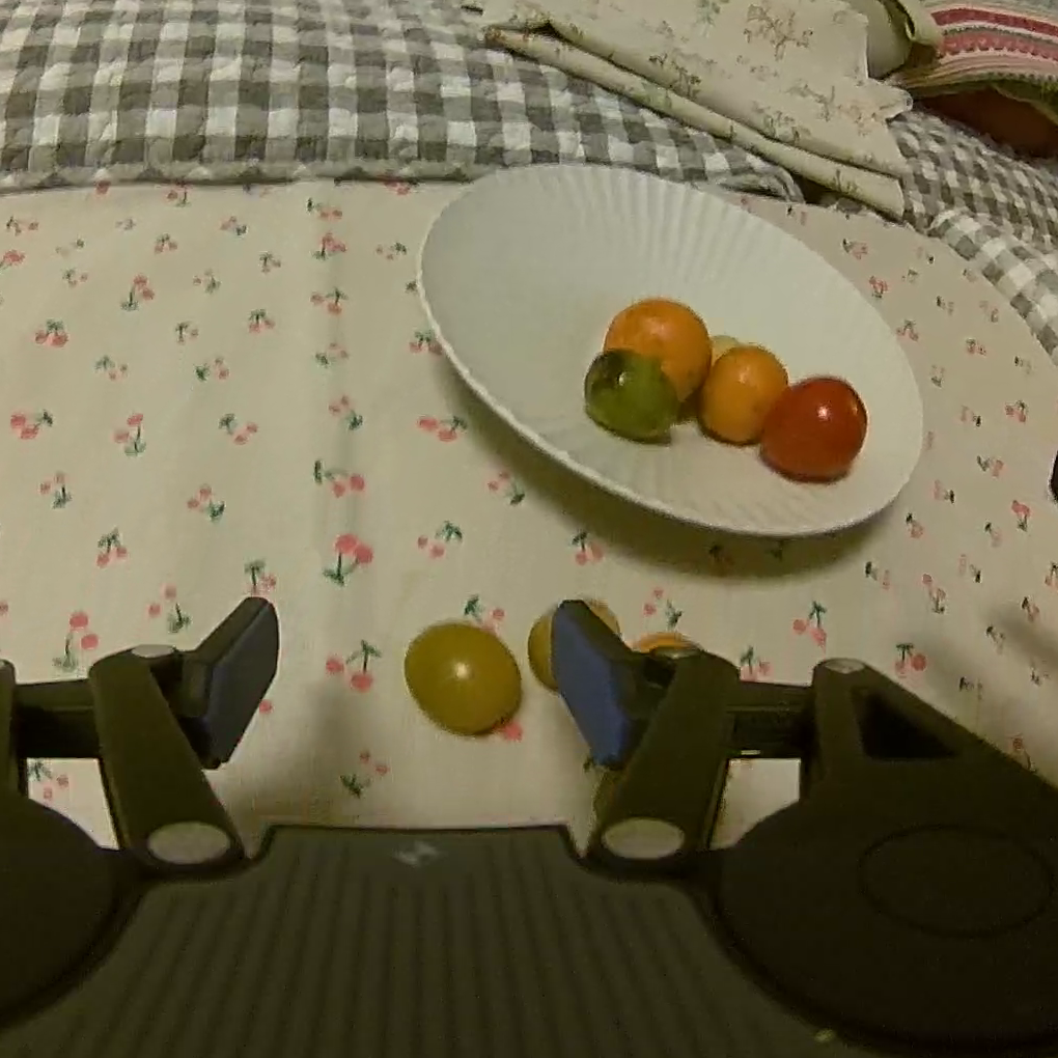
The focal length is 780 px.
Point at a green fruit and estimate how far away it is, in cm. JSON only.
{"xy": [630, 394], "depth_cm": 25.4}
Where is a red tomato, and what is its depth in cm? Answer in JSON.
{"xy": [819, 422], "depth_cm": 23.6}
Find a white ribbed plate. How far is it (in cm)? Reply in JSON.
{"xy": [531, 262], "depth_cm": 32.1}
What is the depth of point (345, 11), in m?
0.428
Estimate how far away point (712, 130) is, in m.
0.423
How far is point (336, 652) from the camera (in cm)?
21.5
